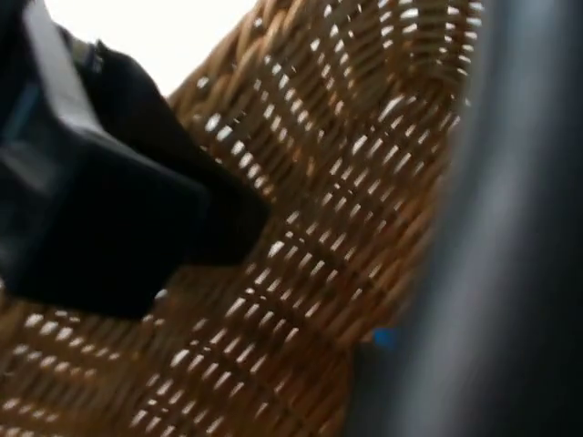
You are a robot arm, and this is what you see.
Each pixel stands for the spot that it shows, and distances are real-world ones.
Input: How much distance lies between the point at (161, 45) and the point at (170, 35), point to point? Round it.
Output: 1 centimetre
Input: Range to the point at (147, 15)? Round it.
Output: 36 centimetres
Input: i need the depth for the point at (123, 36)
Round it.
Output: 35 centimetres
Input: Estimate the camera's range to the point at (158, 47). Round it.
Output: 35 centimetres
Input: Depth estimate for the point at (170, 35), please. Round it.
Output: 35 centimetres
Input: distance the point at (178, 68) and the point at (123, 36)
Round it.
Output: 5 centimetres
Input: Distance of the point at (147, 15) relative to the point at (158, 47)? Round it.
Output: 3 centimetres
